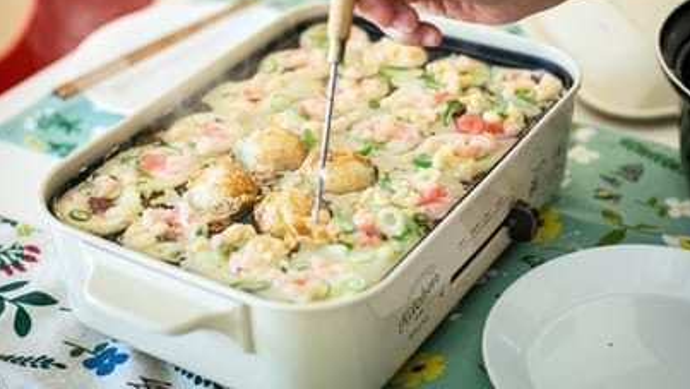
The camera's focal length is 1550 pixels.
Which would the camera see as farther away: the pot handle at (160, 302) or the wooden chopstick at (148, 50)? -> the wooden chopstick
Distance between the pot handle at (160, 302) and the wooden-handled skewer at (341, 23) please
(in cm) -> 21.5 cm
